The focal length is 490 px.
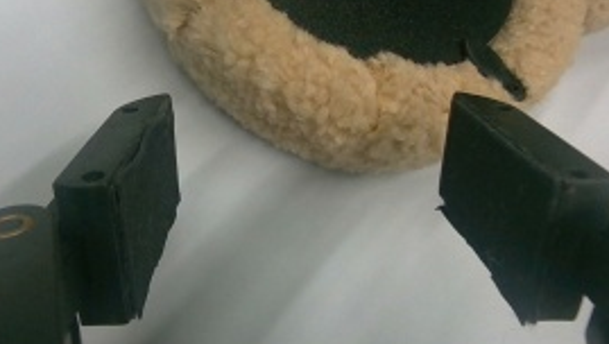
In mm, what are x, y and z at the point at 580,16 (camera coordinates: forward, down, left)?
(148, -46, -82)

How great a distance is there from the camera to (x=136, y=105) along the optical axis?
0.095 metres

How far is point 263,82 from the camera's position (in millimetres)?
108

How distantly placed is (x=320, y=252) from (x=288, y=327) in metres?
0.021

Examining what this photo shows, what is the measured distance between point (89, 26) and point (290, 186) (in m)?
0.070

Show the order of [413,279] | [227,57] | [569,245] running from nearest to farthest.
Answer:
1. [569,245]
2. [227,57]
3. [413,279]

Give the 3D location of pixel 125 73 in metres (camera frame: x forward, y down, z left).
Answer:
(0.128, -0.026, 0.048)

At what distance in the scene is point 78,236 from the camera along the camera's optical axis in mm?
71

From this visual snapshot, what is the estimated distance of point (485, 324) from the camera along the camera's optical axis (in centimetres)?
14.2

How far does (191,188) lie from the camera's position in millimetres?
125

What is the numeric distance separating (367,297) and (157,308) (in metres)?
0.054

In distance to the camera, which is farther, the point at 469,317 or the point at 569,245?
the point at 469,317

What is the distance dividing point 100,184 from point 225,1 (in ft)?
0.195

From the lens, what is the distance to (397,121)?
0.114m

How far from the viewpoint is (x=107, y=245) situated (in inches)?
2.79

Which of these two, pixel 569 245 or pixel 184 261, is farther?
pixel 184 261

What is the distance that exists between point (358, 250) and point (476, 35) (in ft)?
0.220

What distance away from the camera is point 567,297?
7.9 centimetres

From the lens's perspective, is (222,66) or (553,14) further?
(553,14)

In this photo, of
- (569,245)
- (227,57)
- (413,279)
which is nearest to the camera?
(569,245)

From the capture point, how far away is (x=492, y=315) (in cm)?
14.3

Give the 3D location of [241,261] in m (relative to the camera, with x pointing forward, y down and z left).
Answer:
(0.124, 0.022, 0.016)

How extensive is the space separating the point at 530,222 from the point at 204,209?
0.249ft
